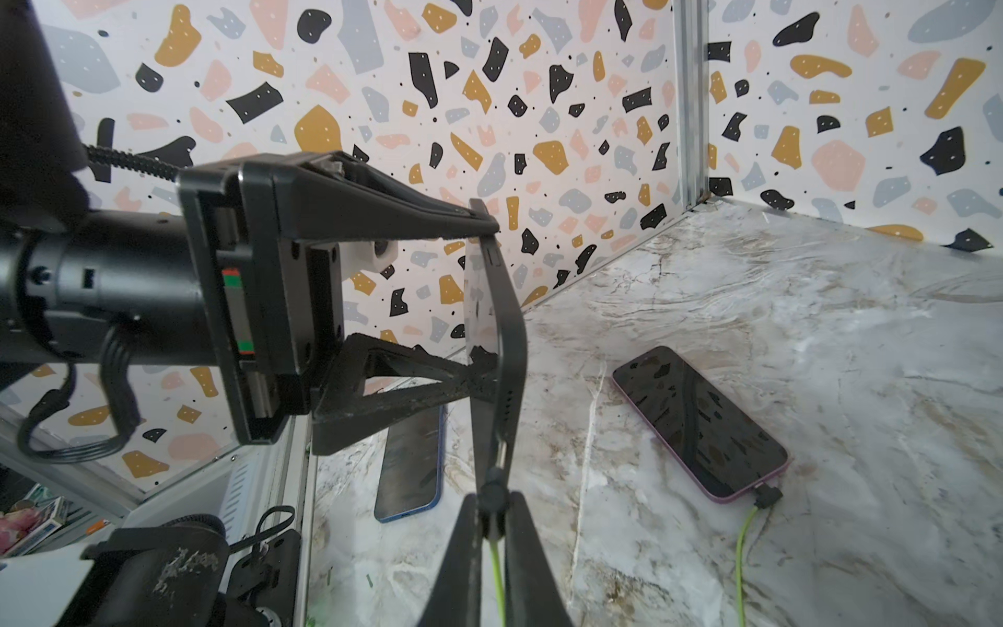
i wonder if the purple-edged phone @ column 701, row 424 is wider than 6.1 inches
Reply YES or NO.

NO

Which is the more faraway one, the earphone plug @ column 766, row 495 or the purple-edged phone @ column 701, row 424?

The purple-edged phone

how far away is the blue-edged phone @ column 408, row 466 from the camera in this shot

Approximately 38.4 centimetres

